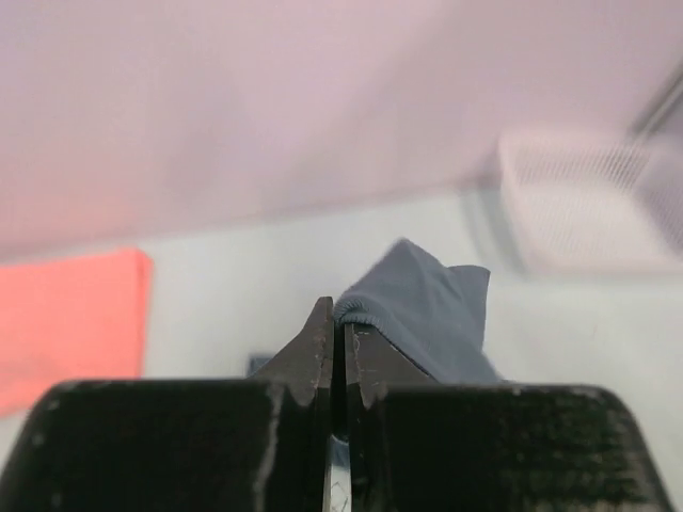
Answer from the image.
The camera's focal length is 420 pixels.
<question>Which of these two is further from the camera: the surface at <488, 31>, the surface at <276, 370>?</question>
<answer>surface at <488, 31></answer>
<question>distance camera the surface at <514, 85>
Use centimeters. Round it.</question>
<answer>62</answer>
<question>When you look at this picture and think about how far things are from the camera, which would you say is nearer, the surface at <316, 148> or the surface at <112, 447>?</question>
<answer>surface at <112, 447></answer>
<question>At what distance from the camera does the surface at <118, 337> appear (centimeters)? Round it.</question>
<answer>54</answer>
